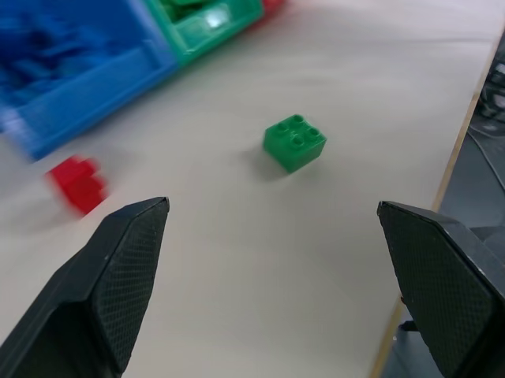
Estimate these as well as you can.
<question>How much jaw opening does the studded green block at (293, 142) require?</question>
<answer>I'd estimate 3.5 cm.</answer>
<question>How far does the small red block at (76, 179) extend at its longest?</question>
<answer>Somewhere around 3.2 cm.</answer>
